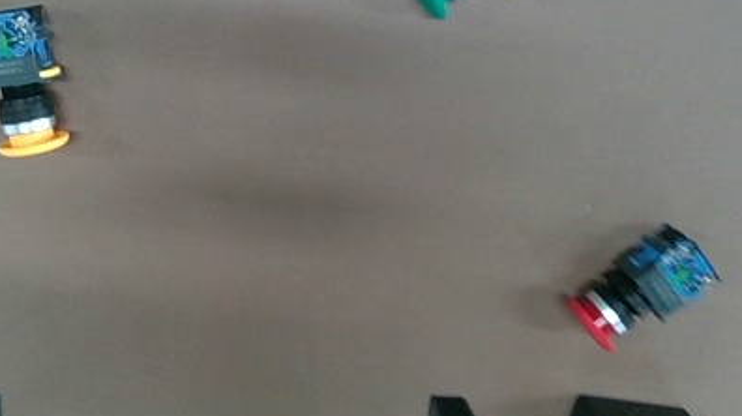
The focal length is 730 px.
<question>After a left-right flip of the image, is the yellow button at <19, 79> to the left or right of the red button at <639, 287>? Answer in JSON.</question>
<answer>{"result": "right"}</answer>
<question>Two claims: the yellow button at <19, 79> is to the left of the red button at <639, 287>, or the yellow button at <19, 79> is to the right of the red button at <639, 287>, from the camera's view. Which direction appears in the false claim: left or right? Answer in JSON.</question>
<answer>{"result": "right"}</answer>
